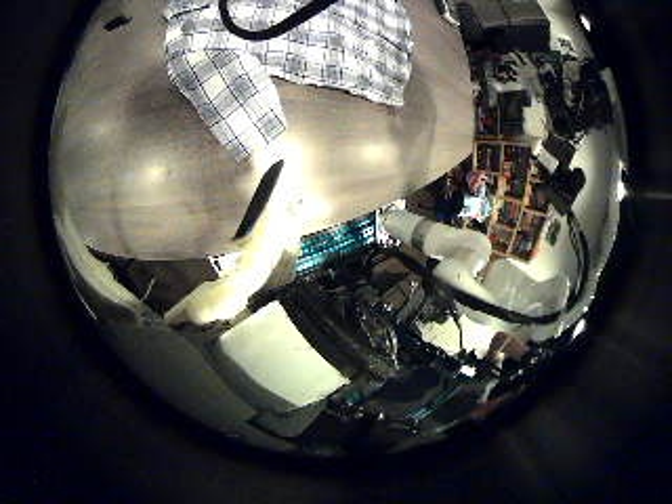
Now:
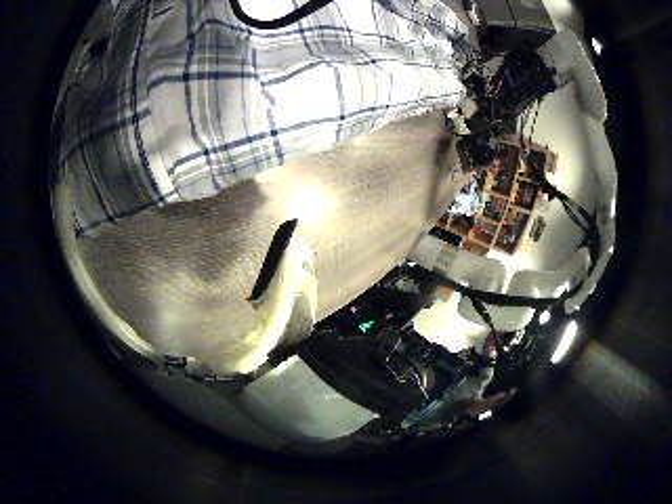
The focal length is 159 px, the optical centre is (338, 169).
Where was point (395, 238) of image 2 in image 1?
[348, 181]
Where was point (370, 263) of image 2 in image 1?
[324, 194]
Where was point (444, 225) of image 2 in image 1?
hidden
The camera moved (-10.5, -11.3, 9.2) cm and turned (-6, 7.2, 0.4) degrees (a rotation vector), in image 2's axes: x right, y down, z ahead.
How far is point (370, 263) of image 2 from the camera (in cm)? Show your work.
In image 1: (324, 194)
Lens distortion: too large to triangulate
Depth ≈ 19.4 cm
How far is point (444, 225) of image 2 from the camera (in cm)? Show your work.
In image 1: hidden, so can't triangulate
Depth ≈ 211.9 cm
